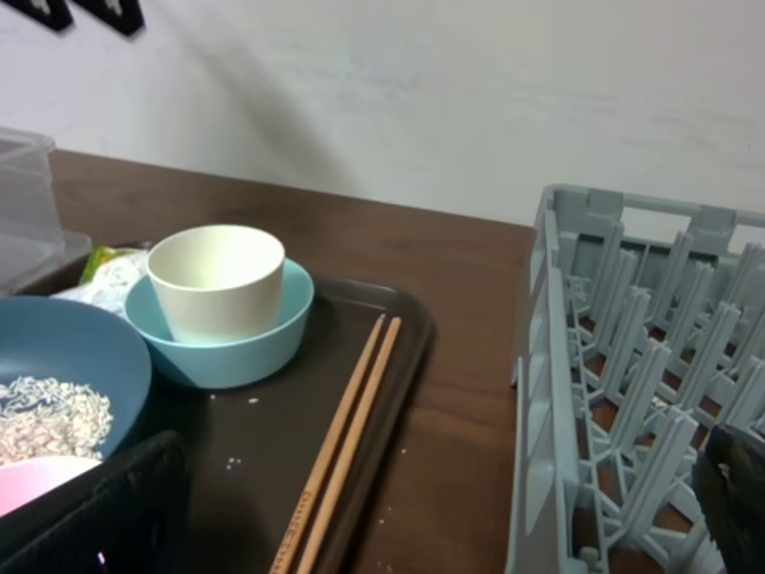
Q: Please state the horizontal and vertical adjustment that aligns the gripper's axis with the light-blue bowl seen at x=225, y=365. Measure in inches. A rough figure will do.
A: left by 5, down by 4
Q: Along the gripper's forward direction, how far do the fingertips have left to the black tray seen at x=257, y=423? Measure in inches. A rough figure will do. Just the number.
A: 7
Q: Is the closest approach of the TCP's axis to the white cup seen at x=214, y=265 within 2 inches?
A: No.
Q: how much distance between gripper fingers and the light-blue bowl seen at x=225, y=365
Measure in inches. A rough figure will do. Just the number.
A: 10
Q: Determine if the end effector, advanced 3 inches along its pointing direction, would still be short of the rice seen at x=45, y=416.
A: Yes.
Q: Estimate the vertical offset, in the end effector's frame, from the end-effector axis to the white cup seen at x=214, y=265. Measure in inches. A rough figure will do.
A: down by 2
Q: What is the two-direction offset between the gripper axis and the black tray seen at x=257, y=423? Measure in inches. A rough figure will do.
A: left by 4, down by 5
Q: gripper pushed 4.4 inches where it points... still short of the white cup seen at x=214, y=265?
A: Yes.
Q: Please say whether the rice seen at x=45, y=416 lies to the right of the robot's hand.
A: No.
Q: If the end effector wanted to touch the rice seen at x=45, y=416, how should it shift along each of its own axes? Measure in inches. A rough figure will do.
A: left by 9, down by 5, forward by 6
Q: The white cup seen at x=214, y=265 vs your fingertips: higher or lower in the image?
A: Higher.
